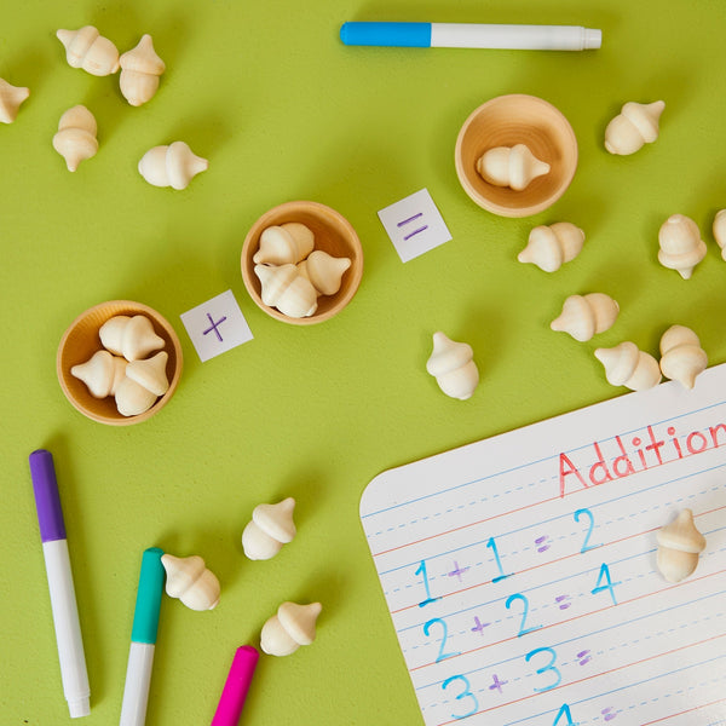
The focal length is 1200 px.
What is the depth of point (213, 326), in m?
0.590
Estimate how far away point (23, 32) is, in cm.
60.4
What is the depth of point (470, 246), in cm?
59.3
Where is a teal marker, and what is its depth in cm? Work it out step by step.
Location: (143, 639)
Edge pixels: (132, 725), (155, 547)
Size in the image = √((155 - 132)² + (725 - 547)²) = 179 px
True size ≈ 8.6 cm
Depth = focal length × true size / size in the image = 1200 × 8.6 / 179 = 57.7 cm
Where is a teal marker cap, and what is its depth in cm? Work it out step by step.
Location: (148, 597)
Edge pixels: (143, 641), (155, 547)
Size in the image = √((155 - 143)² + (641 - 547)²) = 95 px
True size ≈ 4.6 cm
Depth = focal length × true size / size in the image = 1200 × 4.6 / 95 = 58.1 cm
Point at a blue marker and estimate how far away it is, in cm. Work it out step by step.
Location: (471, 35)
Edge pixels: (340, 33), (601, 38)
Size in the image = √((601 - 340)² + (38 - 33)²) = 261 px
True size ≈ 12.9 cm
Depth = focal length × true size / size in the image = 1200 × 12.9 / 261 = 59.3 cm
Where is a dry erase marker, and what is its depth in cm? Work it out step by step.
Location: (61, 587)
Edge pixels: (39, 449), (80, 715)
Size in the image = √((80 - 39)² + (715 - 449)²) = 269 px
True size ≈ 13.0 cm
Depth = focal length × true size / size in the image = 1200 × 13.0 / 269 = 58.0 cm
